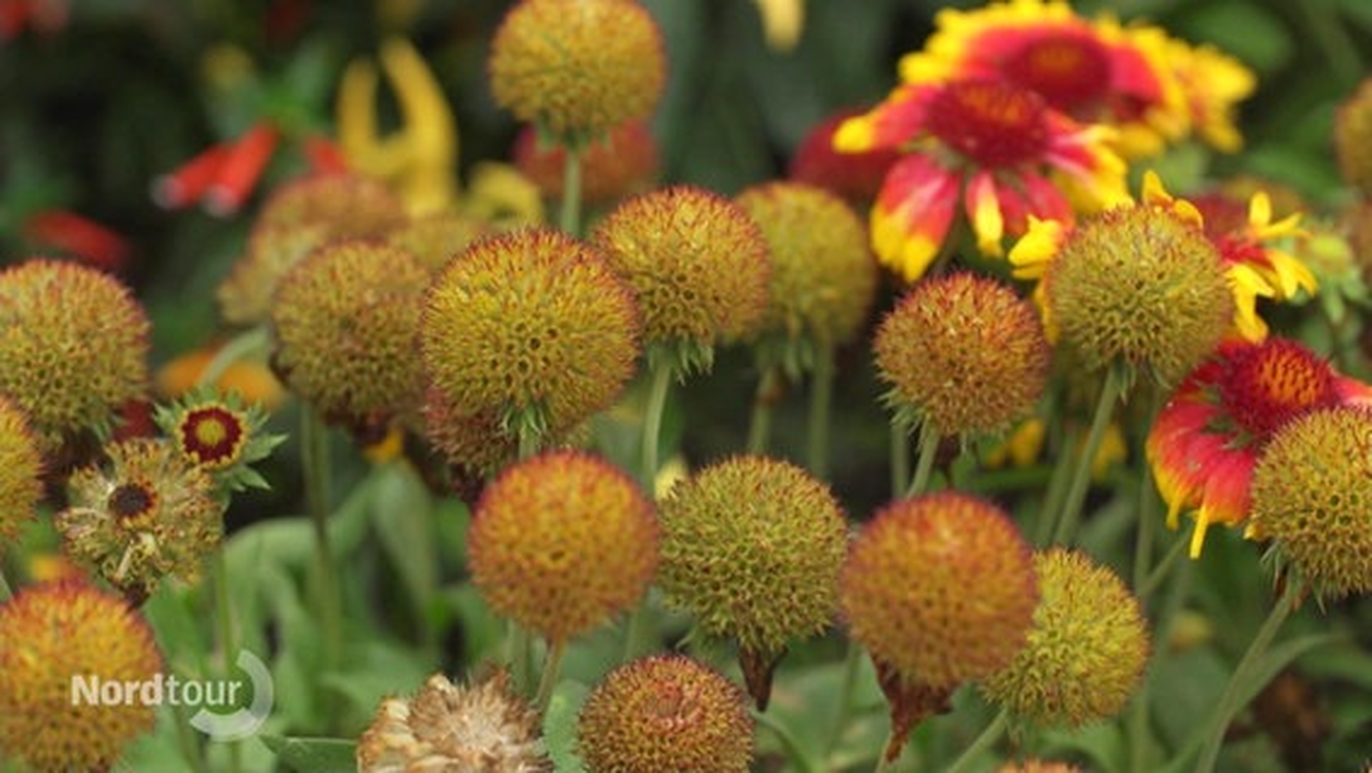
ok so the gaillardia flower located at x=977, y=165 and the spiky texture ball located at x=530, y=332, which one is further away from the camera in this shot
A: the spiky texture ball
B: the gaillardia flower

B

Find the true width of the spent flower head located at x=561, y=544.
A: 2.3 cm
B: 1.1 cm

A

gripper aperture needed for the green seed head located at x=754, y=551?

2.6 cm

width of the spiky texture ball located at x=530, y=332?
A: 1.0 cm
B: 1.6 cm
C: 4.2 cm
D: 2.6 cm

D

